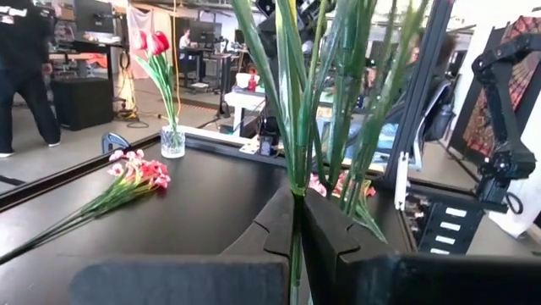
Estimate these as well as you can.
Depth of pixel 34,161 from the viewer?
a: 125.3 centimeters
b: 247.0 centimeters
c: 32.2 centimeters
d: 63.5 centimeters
b
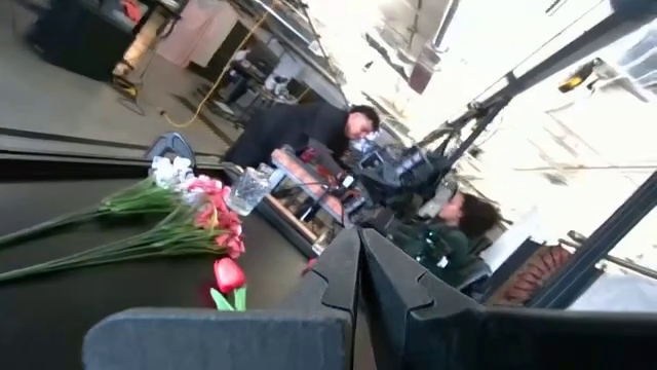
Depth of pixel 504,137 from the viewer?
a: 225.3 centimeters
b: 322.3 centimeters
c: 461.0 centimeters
c
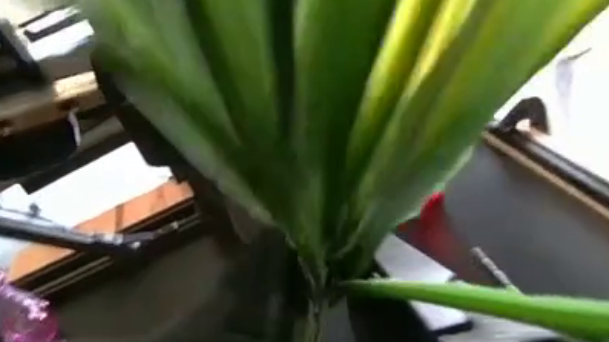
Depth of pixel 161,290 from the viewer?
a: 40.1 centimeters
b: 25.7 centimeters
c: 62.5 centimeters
c
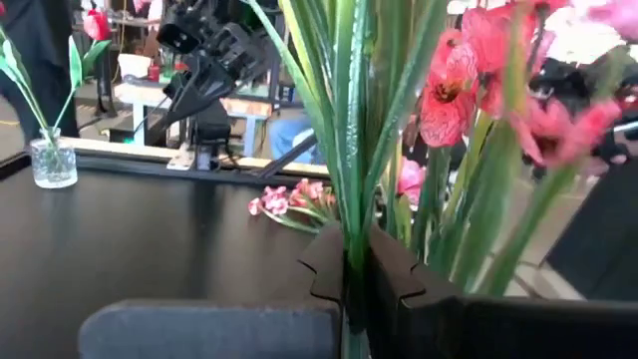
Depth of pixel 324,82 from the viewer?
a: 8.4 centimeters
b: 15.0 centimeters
a
